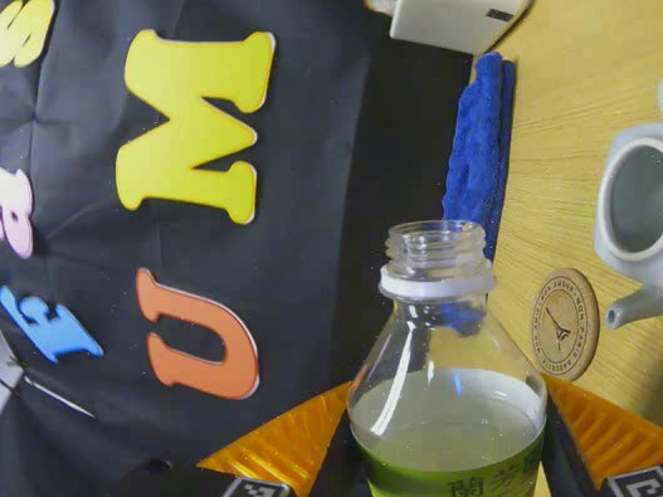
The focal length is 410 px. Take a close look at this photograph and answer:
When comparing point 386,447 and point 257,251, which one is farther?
point 257,251

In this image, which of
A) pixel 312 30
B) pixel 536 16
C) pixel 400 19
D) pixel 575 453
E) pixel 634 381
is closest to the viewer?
pixel 575 453

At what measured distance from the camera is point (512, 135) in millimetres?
356

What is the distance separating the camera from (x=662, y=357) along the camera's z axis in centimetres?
12.2

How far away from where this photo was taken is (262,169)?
616 millimetres

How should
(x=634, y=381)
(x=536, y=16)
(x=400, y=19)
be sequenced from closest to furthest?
(x=634, y=381)
(x=536, y=16)
(x=400, y=19)

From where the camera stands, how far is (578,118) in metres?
0.23

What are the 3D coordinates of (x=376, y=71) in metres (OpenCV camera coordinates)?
(0.055, -0.301, 0.549)

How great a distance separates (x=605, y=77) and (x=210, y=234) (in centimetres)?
61.9

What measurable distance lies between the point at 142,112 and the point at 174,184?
0.16m

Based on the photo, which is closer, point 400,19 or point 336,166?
point 400,19

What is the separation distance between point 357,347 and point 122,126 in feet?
2.02

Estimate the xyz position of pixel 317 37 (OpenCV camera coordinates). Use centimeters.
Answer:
(-4.1, -36.2, 54.3)

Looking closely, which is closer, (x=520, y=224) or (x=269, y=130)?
(x=520, y=224)

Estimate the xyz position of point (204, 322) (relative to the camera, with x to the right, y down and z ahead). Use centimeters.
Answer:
(-25.0, 16.1, 74.0)

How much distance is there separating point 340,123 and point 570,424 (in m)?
0.56

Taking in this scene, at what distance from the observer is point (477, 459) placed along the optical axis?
0.09 m

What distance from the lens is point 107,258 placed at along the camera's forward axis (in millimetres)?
744

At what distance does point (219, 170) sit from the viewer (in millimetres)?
626

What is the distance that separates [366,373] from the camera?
0.362ft

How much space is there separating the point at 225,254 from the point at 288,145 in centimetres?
23.4

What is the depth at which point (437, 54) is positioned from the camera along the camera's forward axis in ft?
1.76

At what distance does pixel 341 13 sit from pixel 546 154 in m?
0.44
